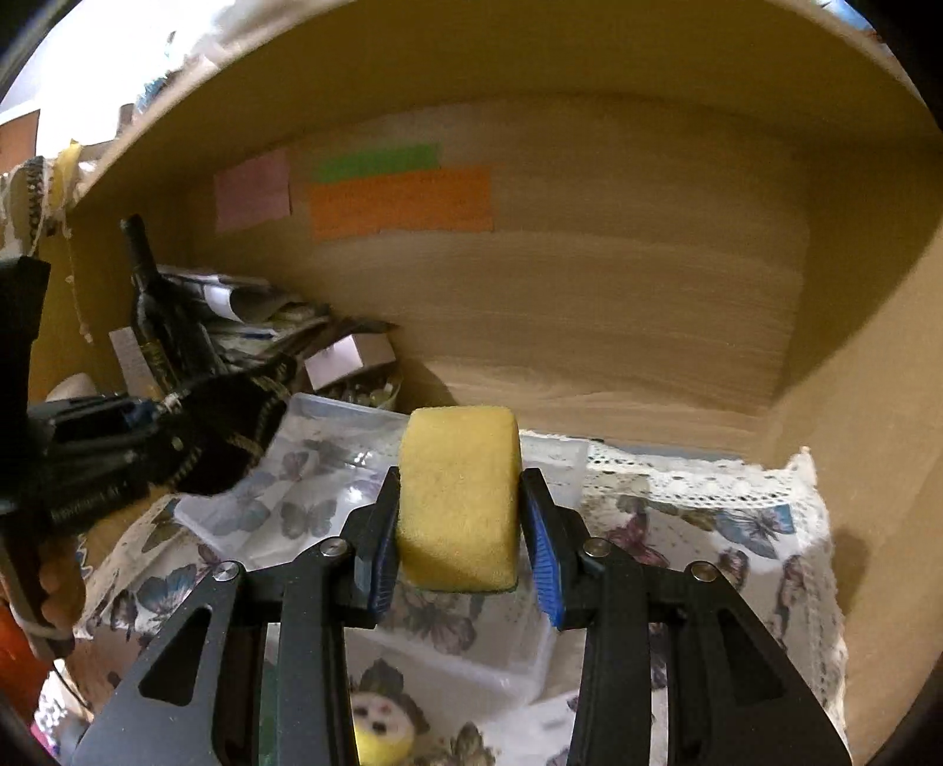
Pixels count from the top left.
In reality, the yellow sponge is 0.035 m wide.
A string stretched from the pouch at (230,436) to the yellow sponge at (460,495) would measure 0.127 m.
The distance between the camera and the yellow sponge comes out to 0.104 m.
